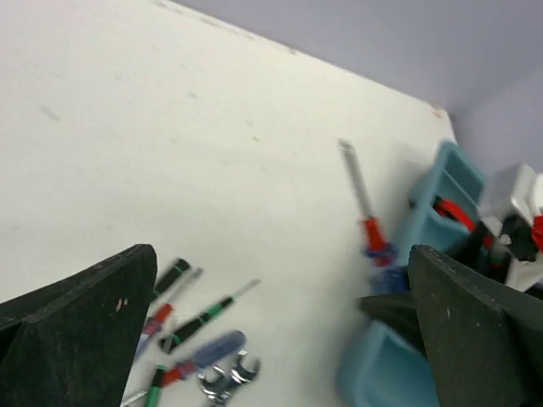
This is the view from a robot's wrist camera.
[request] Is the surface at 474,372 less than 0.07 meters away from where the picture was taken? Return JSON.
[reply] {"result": false}
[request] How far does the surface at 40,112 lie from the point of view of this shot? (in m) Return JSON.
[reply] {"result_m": 0.475}
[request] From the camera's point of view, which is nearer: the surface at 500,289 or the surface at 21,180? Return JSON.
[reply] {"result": "surface at 500,289"}
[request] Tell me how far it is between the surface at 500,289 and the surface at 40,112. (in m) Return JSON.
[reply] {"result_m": 0.502}
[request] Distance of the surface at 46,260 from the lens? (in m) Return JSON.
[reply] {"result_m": 0.420}
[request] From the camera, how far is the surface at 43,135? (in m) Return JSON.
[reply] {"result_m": 0.467}
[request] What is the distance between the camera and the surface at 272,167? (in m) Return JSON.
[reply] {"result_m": 0.625}
